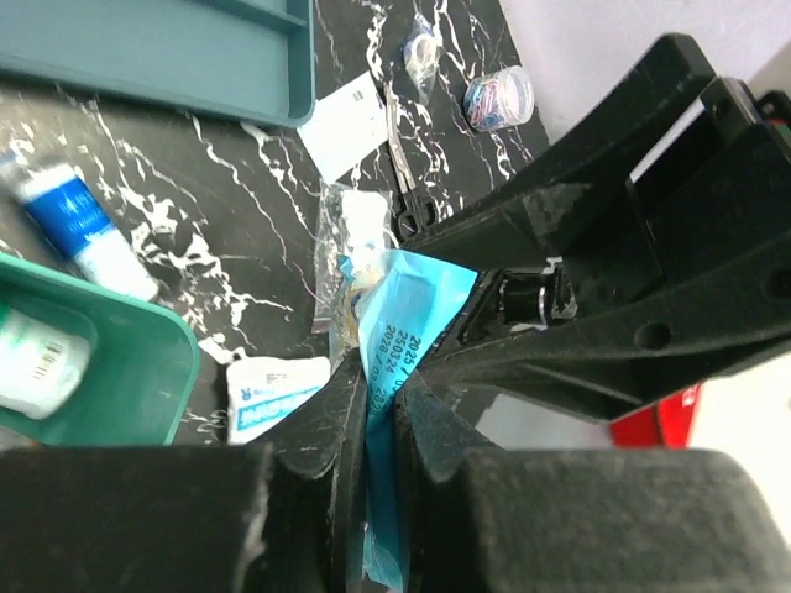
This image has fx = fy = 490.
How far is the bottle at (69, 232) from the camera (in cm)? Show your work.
Physical size ≈ 3.1 cm
Edges: (53, 246), (100, 208)
Size in the image = √((100 - 53)² + (246 - 208)²) = 60 px
Depth = focal length × physical size / size in the image = 490 × 3.1 / 60 = 25.3 cm
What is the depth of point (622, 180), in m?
0.17
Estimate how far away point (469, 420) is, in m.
0.56
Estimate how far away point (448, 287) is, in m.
0.10
